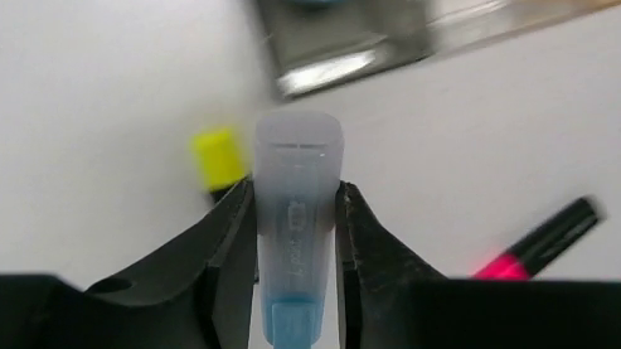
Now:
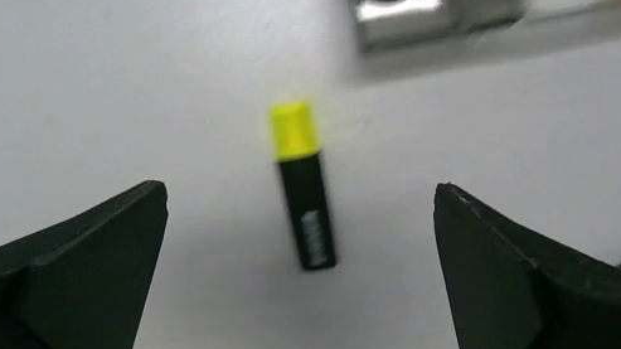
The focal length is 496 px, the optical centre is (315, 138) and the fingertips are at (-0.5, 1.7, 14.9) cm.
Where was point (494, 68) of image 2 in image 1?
[406, 78]
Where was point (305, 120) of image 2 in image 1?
[229, 147]
